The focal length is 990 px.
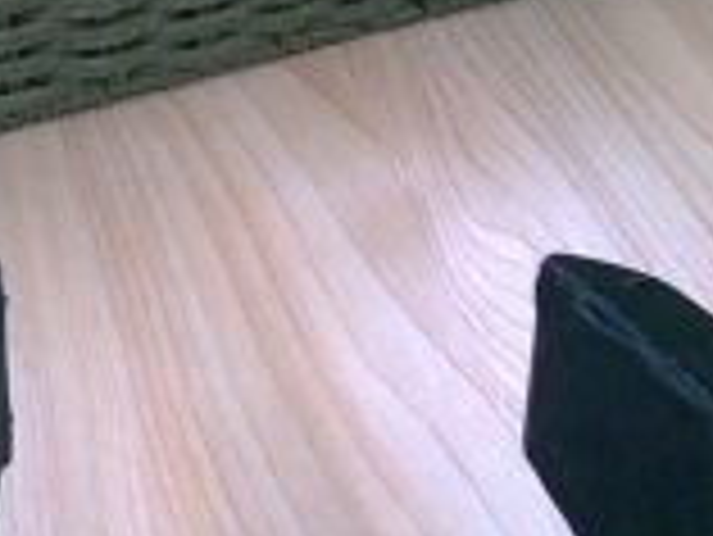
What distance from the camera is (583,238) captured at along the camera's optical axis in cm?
27.2

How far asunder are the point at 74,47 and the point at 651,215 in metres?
0.16

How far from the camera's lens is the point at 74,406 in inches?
9.23

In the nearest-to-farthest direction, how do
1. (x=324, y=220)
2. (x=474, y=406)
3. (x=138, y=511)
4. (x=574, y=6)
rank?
(x=138, y=511) → (x=474, y=406) → (x=324, y=220) → (x=574, y=6)

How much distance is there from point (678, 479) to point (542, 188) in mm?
203

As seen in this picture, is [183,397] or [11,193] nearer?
[183,397]

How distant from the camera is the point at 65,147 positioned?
27.2 centimetres

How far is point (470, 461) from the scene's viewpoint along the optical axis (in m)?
0.24

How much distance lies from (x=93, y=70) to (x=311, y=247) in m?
0.08

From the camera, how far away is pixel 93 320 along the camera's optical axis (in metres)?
0.25

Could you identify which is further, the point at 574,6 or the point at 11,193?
the point at 574,6

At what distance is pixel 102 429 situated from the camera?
0.23 metres

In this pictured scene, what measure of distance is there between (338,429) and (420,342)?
0.102 ft

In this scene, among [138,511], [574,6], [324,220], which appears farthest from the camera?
[574,6]

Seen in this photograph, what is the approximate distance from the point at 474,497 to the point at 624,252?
0.261 ft

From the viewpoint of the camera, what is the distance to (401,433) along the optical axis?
0.787 ft

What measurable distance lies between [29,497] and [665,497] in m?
0.17

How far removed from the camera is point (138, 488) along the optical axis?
226 mm

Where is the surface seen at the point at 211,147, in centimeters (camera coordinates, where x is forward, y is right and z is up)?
(27.7, -4.2, 3.4)

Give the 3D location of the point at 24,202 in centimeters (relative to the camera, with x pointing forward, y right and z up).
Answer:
(26.2, -9.2, 1.8)

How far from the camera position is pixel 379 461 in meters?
0.24

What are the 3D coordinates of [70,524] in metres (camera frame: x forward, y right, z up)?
(0.220, -0.066, -0.059)

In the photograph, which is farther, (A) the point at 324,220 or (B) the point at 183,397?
(A) the point at 324,220
